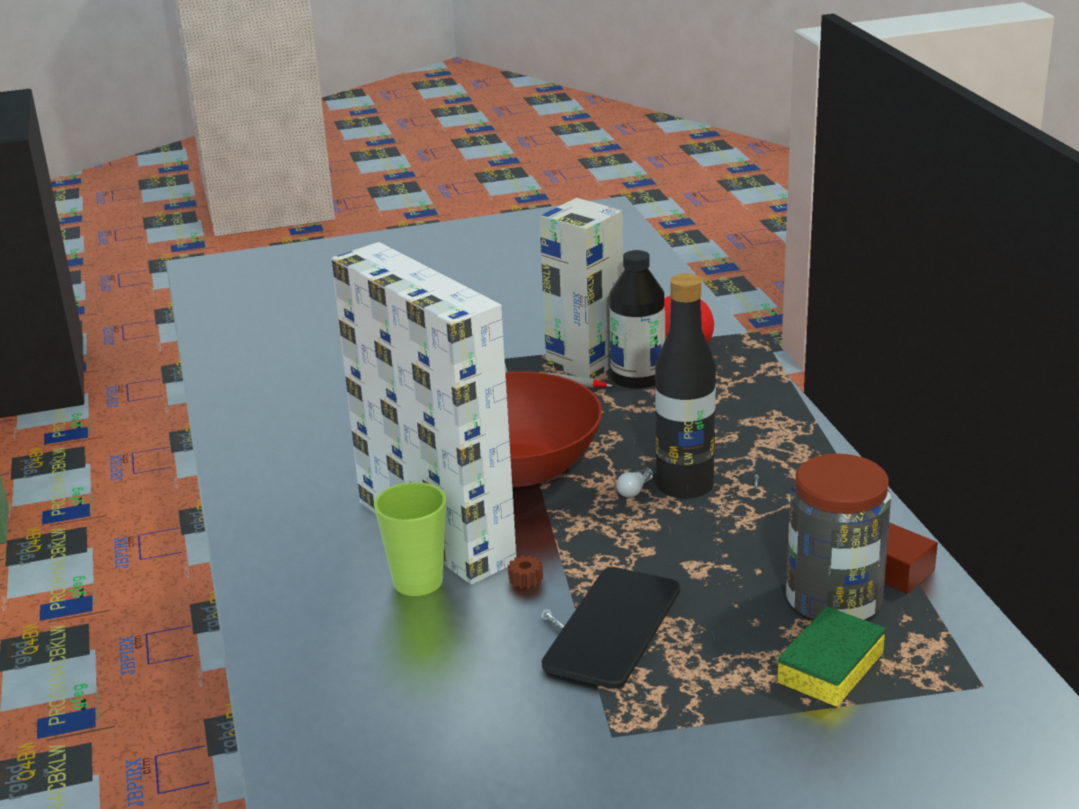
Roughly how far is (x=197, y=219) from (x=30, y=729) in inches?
86.67

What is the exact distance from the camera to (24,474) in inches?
125.66

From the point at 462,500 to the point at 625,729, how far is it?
10.61 inches

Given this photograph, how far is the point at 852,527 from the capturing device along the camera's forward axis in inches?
51.64

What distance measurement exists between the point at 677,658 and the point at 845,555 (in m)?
0.171

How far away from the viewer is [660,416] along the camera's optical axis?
1.532 metres

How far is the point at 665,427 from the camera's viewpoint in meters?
1.531

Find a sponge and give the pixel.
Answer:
(831, 655)

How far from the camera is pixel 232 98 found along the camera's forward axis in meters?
4.116

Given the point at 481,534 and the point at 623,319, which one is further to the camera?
the point at 623,319

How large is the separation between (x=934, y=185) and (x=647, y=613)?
90.0cm

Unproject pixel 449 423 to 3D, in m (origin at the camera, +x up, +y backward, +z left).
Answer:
(-0.017, -1.374, 0.081)

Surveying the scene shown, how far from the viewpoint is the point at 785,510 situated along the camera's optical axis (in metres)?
1.536

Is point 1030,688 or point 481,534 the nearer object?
point 1030,688

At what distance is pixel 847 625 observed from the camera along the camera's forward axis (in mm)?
1322

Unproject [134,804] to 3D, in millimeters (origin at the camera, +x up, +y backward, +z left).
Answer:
(-606, -2321, 614)

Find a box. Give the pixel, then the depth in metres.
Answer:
[579, 284], 1.740 metres

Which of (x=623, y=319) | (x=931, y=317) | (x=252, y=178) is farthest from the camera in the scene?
(x=252, y=178)

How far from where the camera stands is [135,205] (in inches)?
178.22
